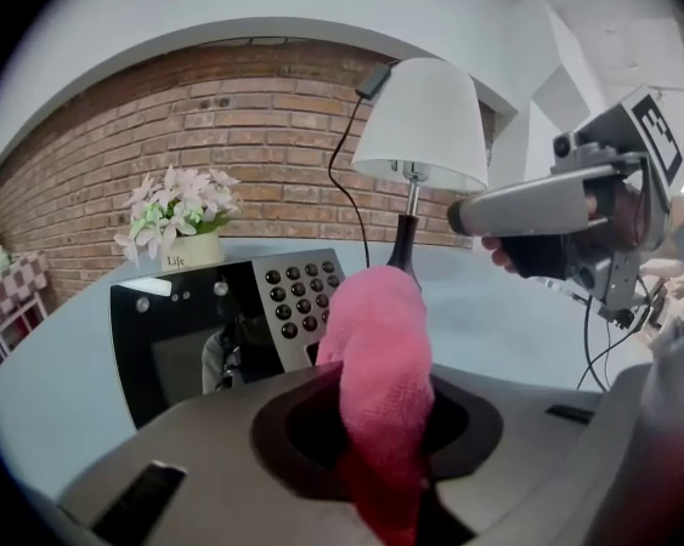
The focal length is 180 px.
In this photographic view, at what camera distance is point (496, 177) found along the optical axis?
577 millimetres

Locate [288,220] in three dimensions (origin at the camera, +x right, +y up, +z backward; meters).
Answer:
(-0.175, 0.171, -0.577)

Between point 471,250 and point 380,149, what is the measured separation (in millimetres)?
783

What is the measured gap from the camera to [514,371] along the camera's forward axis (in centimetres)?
14.5

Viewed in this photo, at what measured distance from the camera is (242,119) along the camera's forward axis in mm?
426

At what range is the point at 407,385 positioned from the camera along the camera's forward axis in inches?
2.44

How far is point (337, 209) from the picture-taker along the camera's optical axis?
1.935 ft

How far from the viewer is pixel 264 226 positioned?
570 millimetres

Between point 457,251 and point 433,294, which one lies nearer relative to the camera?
point 433,294

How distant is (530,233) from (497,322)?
0.25 meters

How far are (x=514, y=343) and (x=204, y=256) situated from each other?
1.718 ft

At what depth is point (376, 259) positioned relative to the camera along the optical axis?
18.89 inches

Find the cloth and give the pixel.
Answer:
(383,359)

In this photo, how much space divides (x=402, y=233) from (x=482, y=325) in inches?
7.70

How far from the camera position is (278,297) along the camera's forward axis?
4.38 inches

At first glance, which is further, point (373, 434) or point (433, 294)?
point (433, 294)

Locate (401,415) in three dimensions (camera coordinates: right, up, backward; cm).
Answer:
(2.3, -5.8, -6.1)
